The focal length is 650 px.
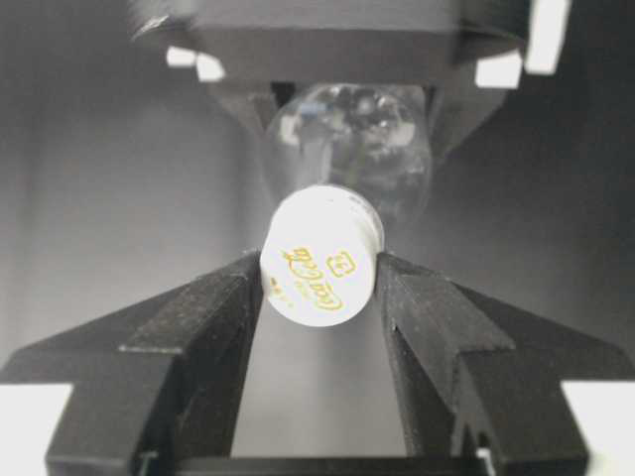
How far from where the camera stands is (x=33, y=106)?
0.350m

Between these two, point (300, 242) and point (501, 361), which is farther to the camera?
point (300, 242)

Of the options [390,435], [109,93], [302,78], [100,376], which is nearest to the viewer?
[100,376]

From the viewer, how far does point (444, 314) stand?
4.12 inches

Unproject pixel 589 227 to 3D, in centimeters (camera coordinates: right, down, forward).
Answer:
(14.6, -1.0, 34.1)

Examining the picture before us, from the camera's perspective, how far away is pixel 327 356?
389mm

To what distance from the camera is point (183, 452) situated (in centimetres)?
10.4

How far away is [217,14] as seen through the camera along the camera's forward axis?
14.3 centimetres

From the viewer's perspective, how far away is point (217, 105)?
0.337 meters

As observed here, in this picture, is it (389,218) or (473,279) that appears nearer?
(389,218)

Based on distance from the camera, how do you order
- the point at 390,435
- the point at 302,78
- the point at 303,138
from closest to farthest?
the point at 302,78, the point at 303,138, the point at 390,435

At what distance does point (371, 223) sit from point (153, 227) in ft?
0.790

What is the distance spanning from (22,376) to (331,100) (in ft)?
0.490

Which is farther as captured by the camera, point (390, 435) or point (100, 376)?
point (390, 435)

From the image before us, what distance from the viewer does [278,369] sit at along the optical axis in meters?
0.397

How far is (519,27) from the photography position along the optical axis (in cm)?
14.5

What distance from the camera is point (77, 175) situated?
36.2 cm

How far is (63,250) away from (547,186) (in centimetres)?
27.5

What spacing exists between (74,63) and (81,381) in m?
0.297

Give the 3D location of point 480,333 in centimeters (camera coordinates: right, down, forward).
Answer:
(2.5, 1.3, 9.5)

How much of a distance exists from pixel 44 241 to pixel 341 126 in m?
0.246

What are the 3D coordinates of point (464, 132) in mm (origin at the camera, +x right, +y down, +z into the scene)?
(60, -45, 256)
